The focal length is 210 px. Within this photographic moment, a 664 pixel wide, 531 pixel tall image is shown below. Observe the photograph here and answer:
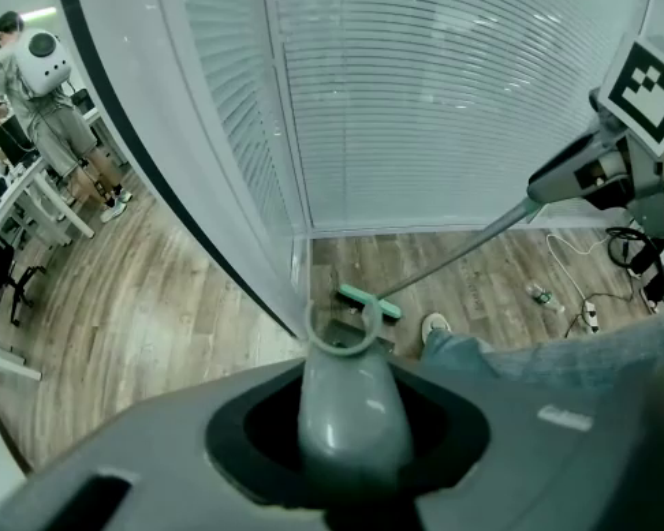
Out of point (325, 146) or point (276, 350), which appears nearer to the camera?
point (325, 146)

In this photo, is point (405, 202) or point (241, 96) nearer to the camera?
point (241, 96)

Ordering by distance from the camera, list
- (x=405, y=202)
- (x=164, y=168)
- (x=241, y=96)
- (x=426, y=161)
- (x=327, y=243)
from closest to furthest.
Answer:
(x=164, y=168)
(x=241, y=96)
(x=426, y=161)
(x=405, y=202)
(x=327, y=243)

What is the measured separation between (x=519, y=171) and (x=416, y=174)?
1.632ft

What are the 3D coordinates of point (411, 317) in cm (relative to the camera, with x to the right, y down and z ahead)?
(29.7, 19.5, 73.0)

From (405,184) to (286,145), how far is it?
18.14 inches

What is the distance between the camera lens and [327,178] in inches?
27.69

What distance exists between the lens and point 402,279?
81.5cm

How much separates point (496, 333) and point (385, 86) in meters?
0.935

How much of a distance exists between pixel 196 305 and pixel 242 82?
83.2cm

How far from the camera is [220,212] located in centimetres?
19.9

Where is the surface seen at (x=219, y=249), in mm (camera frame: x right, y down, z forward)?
(-134, -19, 229)

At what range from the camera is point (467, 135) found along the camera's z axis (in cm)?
54.4

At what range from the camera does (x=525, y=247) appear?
86.2 cm

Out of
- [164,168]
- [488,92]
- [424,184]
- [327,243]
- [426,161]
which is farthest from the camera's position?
[327,243]

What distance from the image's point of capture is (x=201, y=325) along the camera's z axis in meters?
0.744

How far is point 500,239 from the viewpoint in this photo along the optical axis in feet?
2.938

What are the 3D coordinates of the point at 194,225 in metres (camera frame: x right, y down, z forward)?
(-0.148, -0.042, 0.198)

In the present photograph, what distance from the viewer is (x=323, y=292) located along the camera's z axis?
0.801 m

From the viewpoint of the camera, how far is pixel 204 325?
74.3 cm

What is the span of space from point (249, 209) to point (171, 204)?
9.3 centimetres

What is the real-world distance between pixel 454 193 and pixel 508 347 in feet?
2.198

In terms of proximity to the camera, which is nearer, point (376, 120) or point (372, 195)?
point (376, 120)
